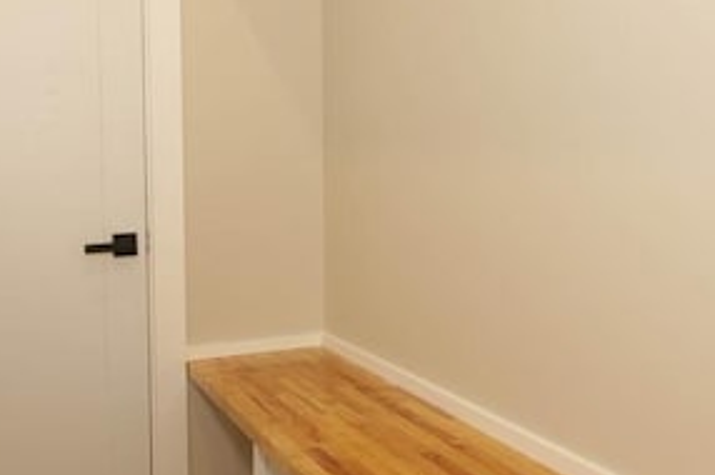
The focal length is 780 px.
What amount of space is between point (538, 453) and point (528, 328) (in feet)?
0.88

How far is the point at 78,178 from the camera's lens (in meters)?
2.37

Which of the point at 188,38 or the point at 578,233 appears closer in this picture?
the point at 578,233

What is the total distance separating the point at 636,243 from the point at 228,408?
47.6 inches

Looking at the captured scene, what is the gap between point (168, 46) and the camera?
2.42m

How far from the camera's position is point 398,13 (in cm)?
216

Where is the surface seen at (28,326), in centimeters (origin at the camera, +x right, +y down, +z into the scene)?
(-96, 26, 237)

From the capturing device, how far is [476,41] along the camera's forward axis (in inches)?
71.8

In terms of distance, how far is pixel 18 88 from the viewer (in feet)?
7.49

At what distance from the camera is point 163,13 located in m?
2.41

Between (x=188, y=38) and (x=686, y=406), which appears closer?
(x=686, y=406)

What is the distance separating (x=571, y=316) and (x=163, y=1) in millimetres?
1587

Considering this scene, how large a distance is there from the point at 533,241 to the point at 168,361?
4.42 ft

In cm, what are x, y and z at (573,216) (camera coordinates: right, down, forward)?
(44, -4, 156)

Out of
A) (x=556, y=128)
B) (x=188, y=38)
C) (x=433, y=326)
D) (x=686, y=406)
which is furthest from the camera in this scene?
(x=188, y=38)

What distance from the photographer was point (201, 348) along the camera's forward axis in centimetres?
258

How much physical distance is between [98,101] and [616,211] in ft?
5.28

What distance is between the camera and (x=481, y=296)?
188cm

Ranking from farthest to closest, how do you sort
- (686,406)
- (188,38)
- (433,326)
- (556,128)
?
(188,38) > (433,326) > (556,128) > (686,406)

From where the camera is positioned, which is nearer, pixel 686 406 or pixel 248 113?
pixel 686 406

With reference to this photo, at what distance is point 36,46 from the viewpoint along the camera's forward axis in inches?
90.2

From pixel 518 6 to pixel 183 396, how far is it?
1.61 metres

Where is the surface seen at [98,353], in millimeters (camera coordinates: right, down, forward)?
(-786, 352, 2451)
